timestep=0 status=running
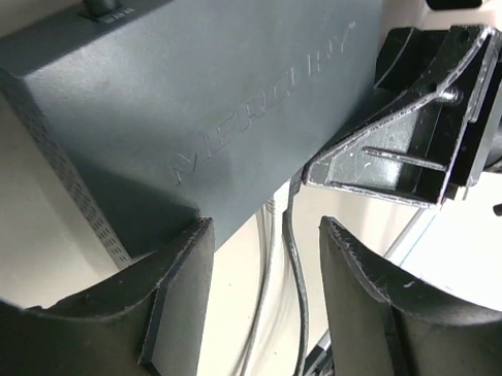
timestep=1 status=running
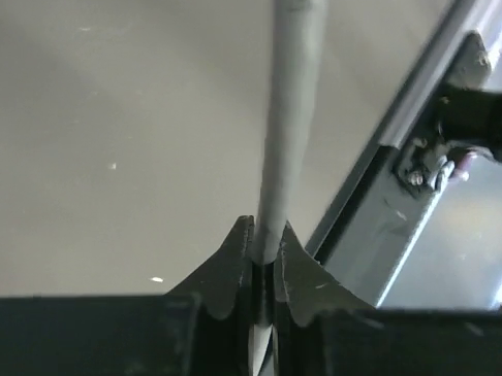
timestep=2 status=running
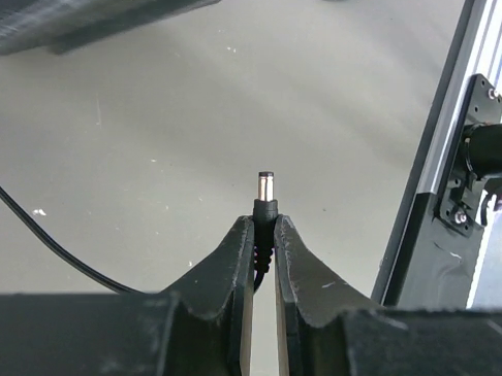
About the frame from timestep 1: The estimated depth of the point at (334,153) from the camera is 370 mm.
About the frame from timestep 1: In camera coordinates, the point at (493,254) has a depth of 676 mm.
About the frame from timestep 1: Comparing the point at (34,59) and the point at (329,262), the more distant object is the point at (329,262).
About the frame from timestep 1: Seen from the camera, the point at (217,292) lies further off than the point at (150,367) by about 50 mm.
